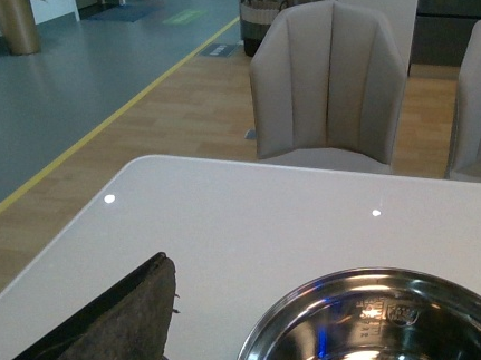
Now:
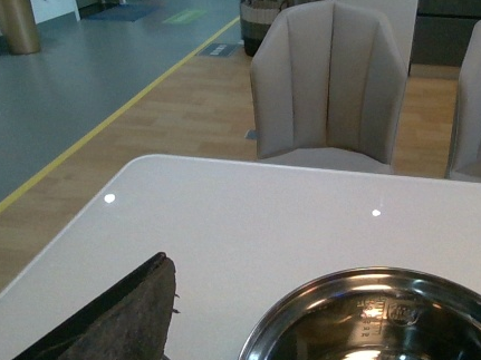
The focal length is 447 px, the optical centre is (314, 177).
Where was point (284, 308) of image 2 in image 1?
[283, 308]
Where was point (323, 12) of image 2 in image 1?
[322, 13]
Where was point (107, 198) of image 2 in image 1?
[107, 199]
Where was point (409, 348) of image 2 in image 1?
[407, 348]
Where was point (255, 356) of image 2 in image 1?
[253, 356]
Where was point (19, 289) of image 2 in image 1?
[18, 289]
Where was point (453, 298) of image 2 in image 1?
[452, 298]
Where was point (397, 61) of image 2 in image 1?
[397, 61]
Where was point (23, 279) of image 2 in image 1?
[23, 279]
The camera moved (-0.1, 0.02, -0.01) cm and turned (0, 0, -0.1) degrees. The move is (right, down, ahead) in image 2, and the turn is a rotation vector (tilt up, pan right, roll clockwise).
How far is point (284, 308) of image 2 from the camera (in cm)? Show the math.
Match in image 1: (283, 308)
Lens distortion: small
Without the rotation = (283, 308) rotated by (0, 0, 0.1) degrees = (283, 308)
Parallax in x = 283 - 284 = -1 px, too small to triangulate
Depth ~ 36.7 cm
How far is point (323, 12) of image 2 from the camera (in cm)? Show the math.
Match in image 1: (322, 13)
Lens distortion: small
Without the rotation = (322, 13) rotated by (0, 0, 0.1) degrees = (322, 13)
Parallax in x = 322 - 323 = -1 px, too small to triangulate
Depth ~ 136.8 cm
